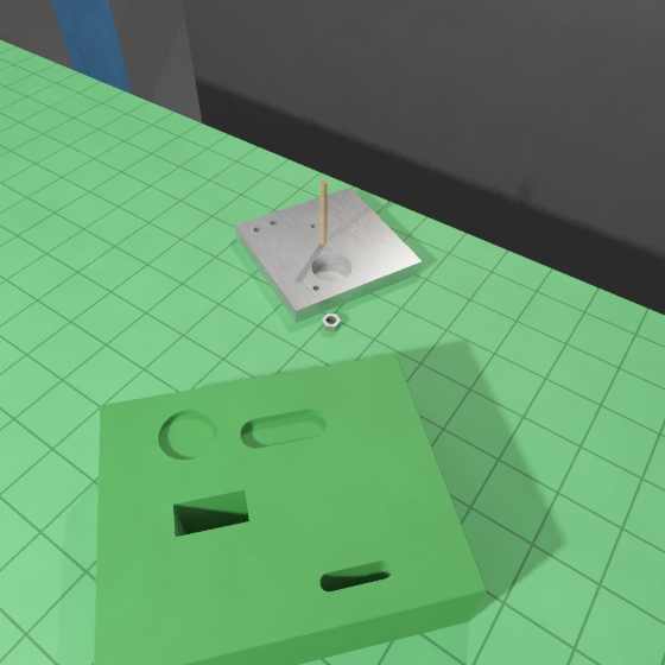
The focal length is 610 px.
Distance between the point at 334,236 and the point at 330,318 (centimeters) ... 8.9 centimetres
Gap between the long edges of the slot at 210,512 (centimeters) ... 1.9 centimetres
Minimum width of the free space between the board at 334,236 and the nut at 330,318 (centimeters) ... 0.9 centimetres
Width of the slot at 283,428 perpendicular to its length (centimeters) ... 2.0 centimetres
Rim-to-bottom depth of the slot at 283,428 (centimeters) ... 0.6 centimetres
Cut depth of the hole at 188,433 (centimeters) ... 0.4 centimetres
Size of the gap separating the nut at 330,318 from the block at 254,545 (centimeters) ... 7.0 centimetres
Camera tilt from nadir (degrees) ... 41°
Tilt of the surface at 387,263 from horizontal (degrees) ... 0°
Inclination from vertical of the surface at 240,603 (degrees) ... 90°
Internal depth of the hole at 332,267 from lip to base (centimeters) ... 1.2 centimetres
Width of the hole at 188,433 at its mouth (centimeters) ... 3.4 centimetres
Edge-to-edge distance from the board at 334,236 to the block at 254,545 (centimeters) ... 8.6 centimetres
